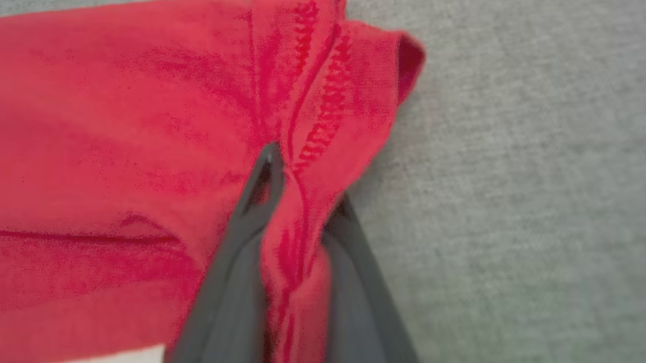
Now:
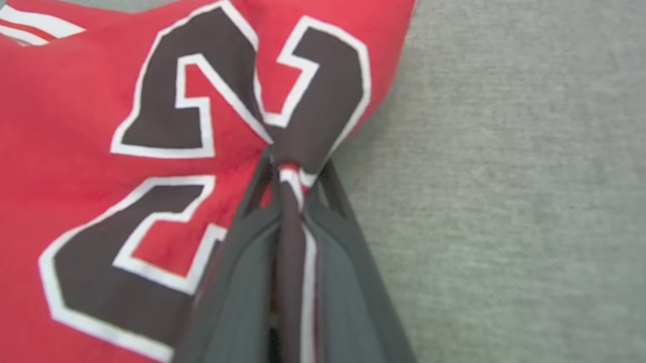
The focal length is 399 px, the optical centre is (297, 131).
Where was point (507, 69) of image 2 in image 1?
out of view
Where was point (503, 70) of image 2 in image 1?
out of view
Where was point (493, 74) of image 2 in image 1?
out of view
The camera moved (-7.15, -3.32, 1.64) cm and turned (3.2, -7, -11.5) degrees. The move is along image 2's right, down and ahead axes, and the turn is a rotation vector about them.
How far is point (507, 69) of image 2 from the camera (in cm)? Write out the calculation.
Match in image 1: out of view, so can't triangulate
Depth by eye ≈ 12.8 cm
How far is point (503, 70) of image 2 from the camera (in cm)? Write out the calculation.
Match in image 1: out of view, so can't triangulate
Depth by eye ≈ 12.8 cm
